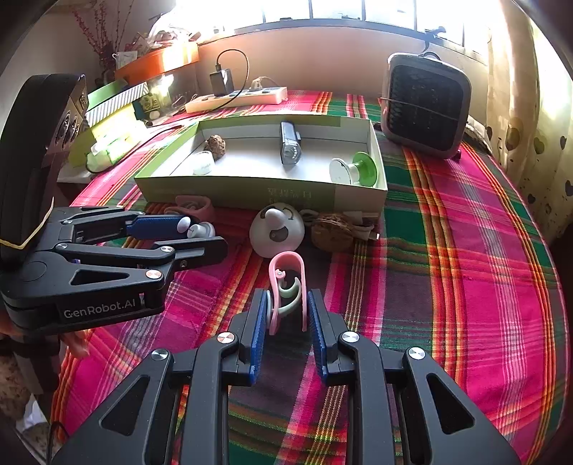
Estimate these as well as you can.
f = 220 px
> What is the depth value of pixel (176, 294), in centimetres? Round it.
Approx. 14 cm
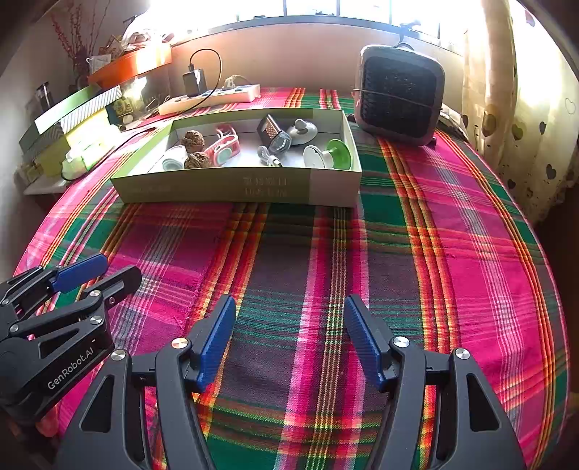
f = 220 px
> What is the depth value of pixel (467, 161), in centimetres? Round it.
Approx. 24 cm
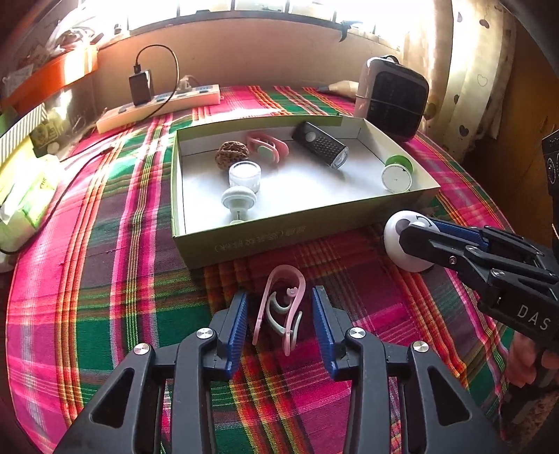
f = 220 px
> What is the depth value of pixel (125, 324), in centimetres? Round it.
Approx. 10 cm
